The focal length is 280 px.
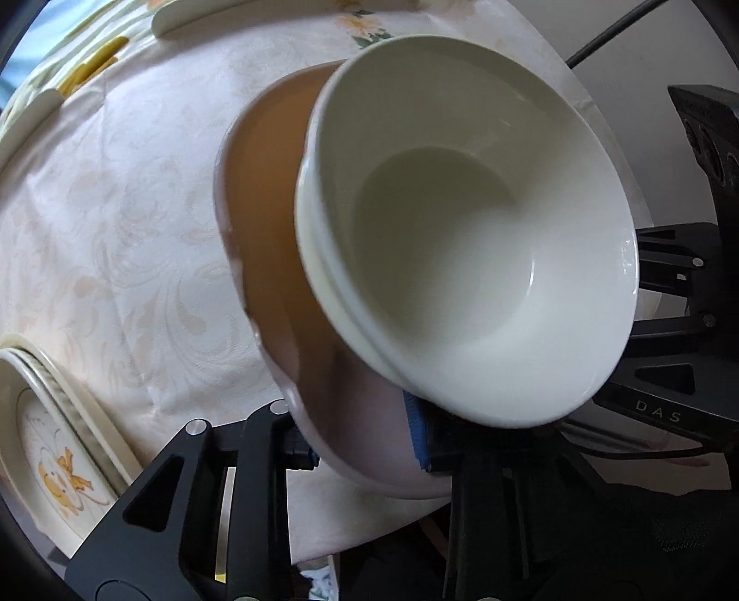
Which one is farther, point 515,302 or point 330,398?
point 515,302

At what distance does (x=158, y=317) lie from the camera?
10.0cm

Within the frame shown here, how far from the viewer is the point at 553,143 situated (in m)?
0.087

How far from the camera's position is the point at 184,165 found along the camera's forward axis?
10.9 cm

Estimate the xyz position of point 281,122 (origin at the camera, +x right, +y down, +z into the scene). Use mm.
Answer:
(-27, -50, 74)

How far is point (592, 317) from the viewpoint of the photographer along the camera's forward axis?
0.236 ft

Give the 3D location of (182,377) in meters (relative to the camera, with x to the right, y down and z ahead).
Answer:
(-0.082, 0.040, 0.100)

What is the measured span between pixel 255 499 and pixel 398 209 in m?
0.101

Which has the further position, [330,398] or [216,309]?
[216,309]

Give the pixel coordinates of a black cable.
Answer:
(600, 41)

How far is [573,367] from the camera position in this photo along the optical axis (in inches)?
2.53

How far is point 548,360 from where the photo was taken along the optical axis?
0.236 ft

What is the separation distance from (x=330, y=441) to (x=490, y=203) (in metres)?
0.105

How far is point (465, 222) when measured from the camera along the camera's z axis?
10.6 cm

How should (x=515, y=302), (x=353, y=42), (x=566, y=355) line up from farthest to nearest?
(x=353, y=42) > (x=515, y=302) > (x=566, y=355)

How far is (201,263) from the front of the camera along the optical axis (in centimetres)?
10.7

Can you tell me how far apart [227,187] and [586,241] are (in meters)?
0.121

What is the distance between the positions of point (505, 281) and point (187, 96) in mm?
191
